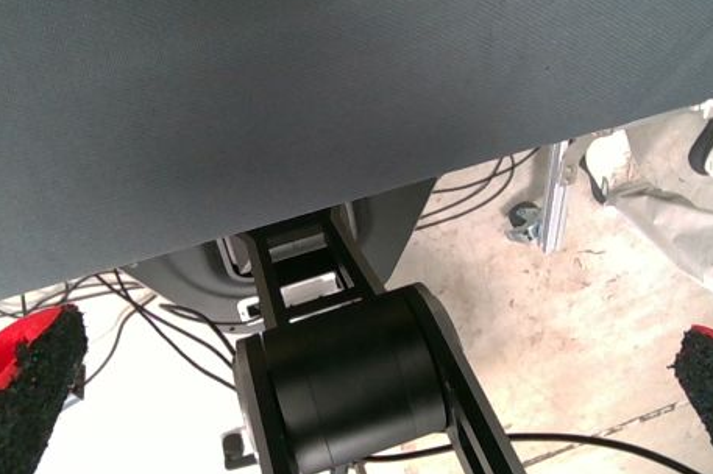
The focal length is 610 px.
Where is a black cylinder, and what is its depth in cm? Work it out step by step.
Position in the image: (353, 374)
Opposite edges: (280, 406), (430, 358)
Size in the image = √((430 - 280)² + (406 - 358)²) = 157 px
Real size ≈ 11.7 cm
Depth = focal length × real size / size in the image = 610 × 11.7 / 157 = 45.5 cm
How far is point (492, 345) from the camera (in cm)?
164.6
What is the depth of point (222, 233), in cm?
18.3
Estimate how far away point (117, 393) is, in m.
1.344
